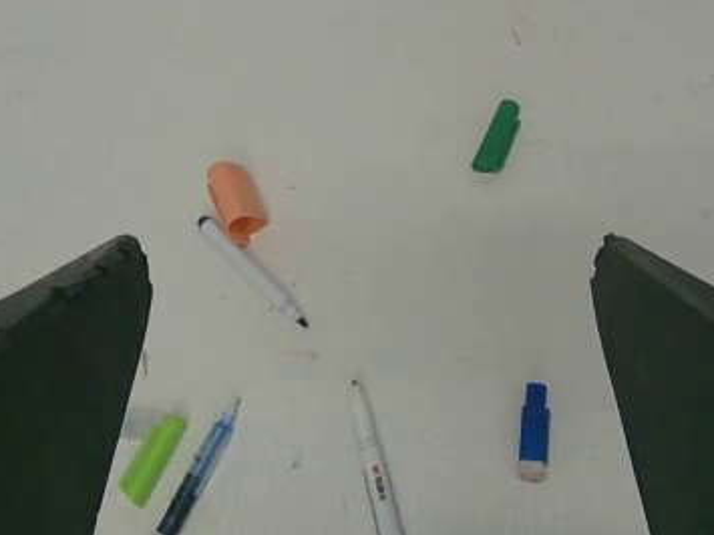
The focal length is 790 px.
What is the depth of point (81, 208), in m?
0.452
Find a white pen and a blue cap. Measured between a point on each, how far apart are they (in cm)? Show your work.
White pen: pixel (387, 517), depth ≈ 33.7 cm
Blue cap: pixel (533, 431), depth ≈ 33.0 cm
Offset across the image ≈ 7.4 cm
Depth offset = 33.7 − 33.0 = 0.7 cm
Distance = √(offset across the image² + depth offset²) = √(7.4² + 0.7²) = 7.4 cm
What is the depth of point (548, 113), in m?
0.412
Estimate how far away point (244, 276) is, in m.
0.403
